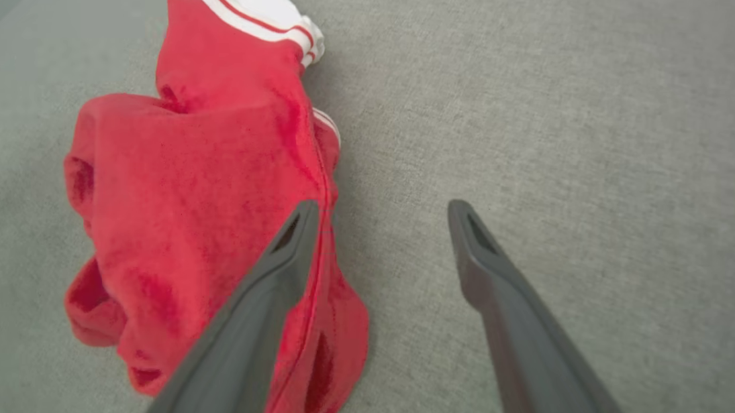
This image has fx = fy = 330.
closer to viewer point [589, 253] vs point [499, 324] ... point [499, 324]
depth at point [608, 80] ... 0.174 meters
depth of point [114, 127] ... 0.118 meters
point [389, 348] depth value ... 0.153 meters
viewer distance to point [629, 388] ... 0.128 meters
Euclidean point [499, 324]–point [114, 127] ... 0.139 meters
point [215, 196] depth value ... 0.115 meters
